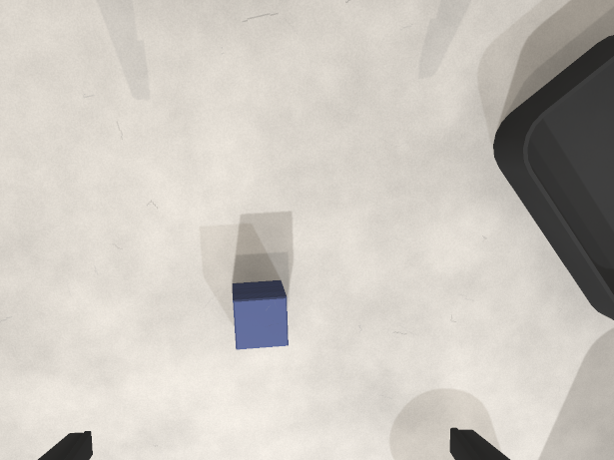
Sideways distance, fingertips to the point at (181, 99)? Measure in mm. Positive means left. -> 42
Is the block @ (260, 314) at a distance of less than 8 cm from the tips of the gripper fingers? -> no
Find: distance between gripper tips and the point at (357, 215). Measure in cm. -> 14.9
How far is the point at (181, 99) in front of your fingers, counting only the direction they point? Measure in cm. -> 11.8
